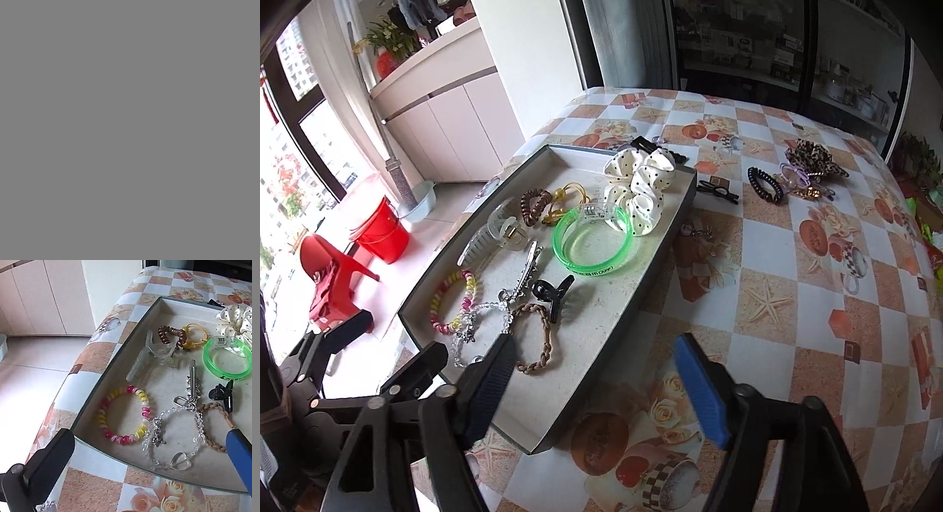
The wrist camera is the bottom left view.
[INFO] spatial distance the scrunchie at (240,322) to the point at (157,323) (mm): 145
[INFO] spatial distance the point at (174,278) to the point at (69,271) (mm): 603
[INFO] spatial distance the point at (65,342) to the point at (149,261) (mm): 842
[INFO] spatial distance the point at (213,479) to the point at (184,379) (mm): 131
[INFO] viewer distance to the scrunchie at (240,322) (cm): 24.4
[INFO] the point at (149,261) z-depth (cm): 56.5
